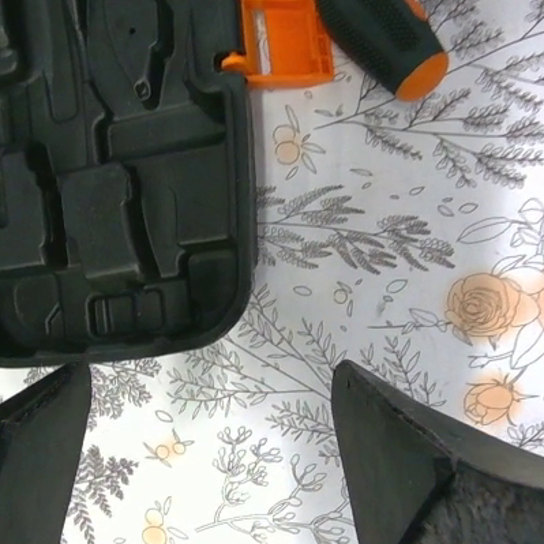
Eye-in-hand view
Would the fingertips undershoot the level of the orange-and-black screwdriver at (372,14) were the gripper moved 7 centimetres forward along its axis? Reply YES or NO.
YES.
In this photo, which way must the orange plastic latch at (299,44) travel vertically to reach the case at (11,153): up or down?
Down.
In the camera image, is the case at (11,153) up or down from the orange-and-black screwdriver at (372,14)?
Down.
